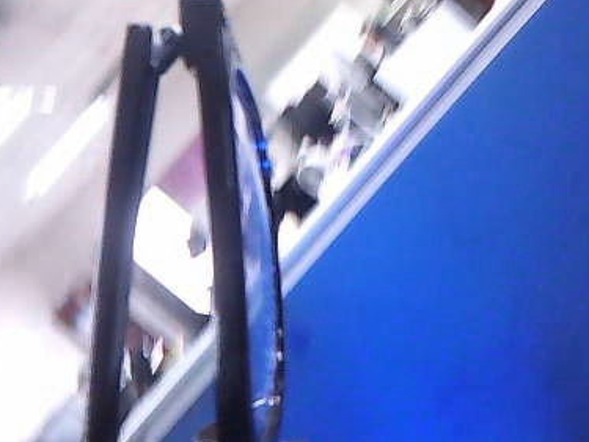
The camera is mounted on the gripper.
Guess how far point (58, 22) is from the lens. ~3941 mm
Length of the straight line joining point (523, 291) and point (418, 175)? ~116 mm
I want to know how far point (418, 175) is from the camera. ~515 mm
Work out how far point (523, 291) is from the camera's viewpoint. ~524 mm
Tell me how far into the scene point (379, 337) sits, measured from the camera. ~531 mm
